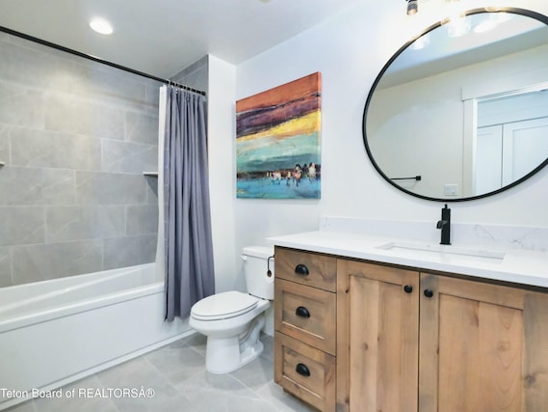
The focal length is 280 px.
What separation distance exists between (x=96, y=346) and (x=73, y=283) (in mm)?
844

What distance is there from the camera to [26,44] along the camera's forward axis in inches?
82.8

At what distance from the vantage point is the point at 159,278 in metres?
2.18

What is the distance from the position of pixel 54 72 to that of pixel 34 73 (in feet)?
0.45

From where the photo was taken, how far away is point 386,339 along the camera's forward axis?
1127mm

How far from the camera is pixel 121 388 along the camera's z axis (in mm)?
1641

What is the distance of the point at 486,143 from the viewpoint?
132cm

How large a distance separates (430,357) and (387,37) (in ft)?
5.45

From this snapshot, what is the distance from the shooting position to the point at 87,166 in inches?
96.0

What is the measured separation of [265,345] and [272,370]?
0.32 metres

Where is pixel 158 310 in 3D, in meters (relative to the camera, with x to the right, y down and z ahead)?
(-0.89, 0.80, 2.11)

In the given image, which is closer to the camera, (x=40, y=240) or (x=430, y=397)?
(x=430, y=397)

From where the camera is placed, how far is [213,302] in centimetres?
189

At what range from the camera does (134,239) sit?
2.75m

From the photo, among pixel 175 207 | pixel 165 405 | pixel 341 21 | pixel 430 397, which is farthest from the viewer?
pixel 175 207

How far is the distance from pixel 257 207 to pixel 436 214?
1340 mm

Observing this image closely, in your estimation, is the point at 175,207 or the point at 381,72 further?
the point at 175,207

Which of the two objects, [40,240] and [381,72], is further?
[40,240]

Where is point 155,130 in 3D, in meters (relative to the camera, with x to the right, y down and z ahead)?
(-1.26, -0.80, 2.89)

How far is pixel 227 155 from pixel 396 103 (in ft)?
4.83

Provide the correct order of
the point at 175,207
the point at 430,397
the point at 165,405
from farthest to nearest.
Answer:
the point at 175,207, the point at 165,405, the point at 430,397

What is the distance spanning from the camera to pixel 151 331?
81.2 inches

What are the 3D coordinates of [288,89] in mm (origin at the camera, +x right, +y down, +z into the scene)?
(107, -883, 2084)
